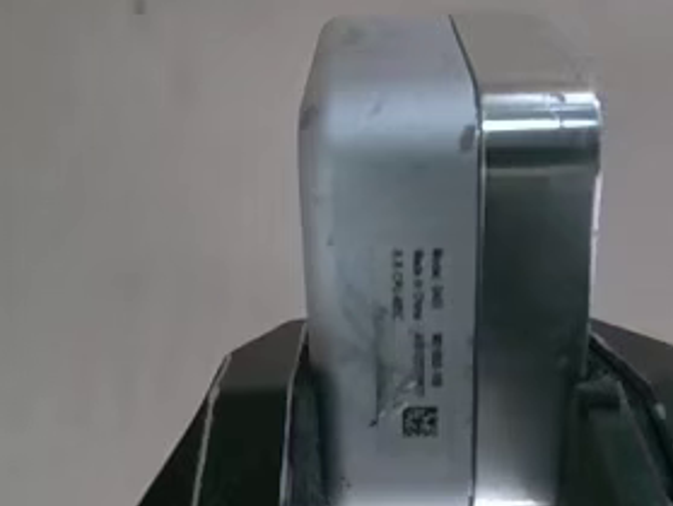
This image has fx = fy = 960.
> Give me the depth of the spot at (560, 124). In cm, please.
Around 7.2 centimetres.
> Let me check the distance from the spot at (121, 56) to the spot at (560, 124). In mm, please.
approx 65 millimetres
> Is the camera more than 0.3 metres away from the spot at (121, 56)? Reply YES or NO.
NO
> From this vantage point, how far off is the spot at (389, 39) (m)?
The spot at (389, 39) sits about 0.082 metres away.
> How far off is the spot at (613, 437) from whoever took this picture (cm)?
It's 7.0 centimetres away.
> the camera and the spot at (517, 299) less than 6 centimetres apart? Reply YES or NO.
NO
